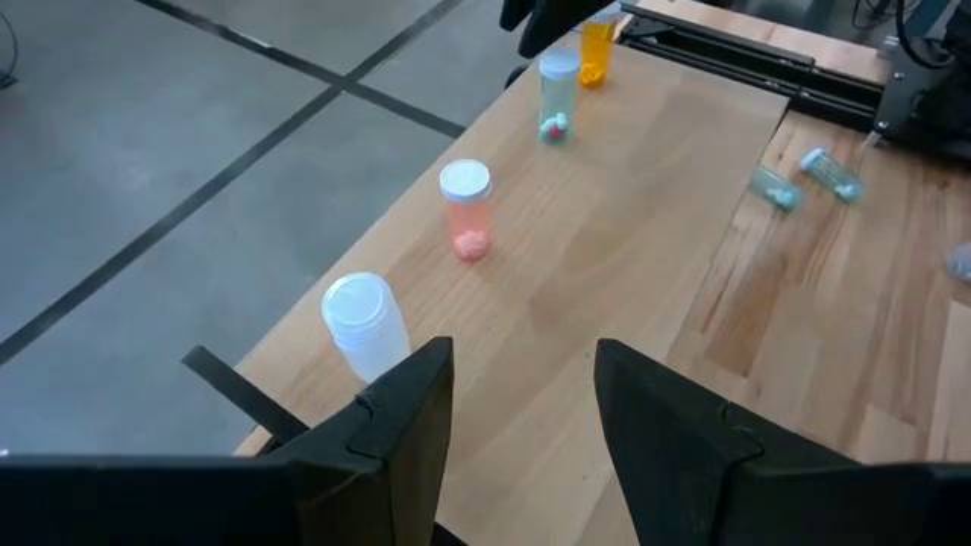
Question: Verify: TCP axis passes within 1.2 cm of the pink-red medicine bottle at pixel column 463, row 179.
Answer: nope

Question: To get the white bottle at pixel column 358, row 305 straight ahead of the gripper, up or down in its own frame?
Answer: down

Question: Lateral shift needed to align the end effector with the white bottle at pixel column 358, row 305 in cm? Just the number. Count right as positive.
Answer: -6.8

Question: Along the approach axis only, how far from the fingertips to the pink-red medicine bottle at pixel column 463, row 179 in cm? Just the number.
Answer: 16.0

